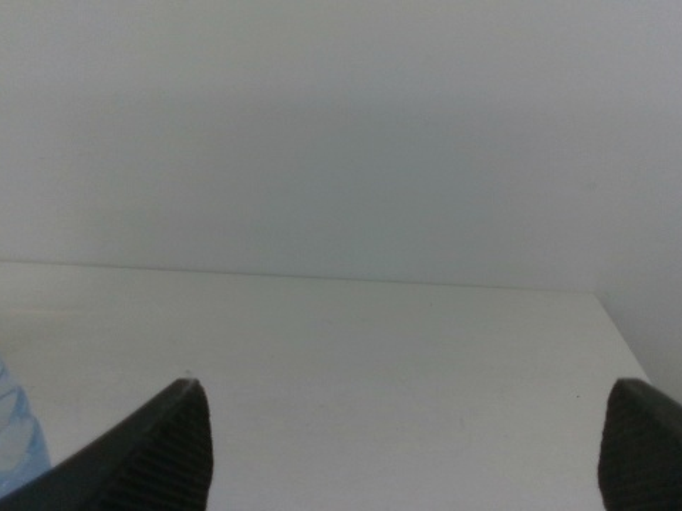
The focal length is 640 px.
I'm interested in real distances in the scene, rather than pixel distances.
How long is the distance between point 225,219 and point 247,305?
0.11m

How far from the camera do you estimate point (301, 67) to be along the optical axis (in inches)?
23.81

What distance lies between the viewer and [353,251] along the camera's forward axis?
66.9 centimetres

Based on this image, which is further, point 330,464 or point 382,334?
point 382,334

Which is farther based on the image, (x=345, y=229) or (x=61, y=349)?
(x=345, y=229)

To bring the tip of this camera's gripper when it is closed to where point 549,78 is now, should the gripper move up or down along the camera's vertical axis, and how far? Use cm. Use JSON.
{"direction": "up", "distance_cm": 19.3}

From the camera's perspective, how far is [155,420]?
0.322 ft

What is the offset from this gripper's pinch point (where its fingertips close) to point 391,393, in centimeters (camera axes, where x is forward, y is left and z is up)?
(35.3, -2.4, -7.0)

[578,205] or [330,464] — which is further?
[578,205]

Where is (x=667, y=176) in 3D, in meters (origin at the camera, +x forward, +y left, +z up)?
(0.601, -0.311, 0.075)

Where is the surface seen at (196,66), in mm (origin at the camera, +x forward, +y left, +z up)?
(616, 136, 179)

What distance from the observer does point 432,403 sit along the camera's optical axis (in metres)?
0.46

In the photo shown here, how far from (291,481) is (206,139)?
374 mm

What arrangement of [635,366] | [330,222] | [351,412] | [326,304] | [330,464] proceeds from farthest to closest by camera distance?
1. [330,222]
2. [326,304]
3. [635,366]
4. [351,412]
5. [330,464]

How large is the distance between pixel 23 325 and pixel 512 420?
0.41 meters

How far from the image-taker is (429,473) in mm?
391

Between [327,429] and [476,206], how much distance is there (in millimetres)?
300

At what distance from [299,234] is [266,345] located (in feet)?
0.54

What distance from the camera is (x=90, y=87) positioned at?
0.64 m

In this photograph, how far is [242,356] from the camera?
1.698 ft

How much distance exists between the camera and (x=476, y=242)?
2.128 feet

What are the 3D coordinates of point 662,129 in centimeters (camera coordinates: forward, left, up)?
(58.6, -29.9, 11.7)

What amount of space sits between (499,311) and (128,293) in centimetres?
35.5

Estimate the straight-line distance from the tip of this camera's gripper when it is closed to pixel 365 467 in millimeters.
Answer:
295

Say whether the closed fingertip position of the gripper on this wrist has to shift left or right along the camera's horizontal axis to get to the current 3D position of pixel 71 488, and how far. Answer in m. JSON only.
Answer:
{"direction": "left", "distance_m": 0.045}

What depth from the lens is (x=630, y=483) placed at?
10.5 centimetres

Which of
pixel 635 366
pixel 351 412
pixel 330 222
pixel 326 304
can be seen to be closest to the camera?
pixel 351 412
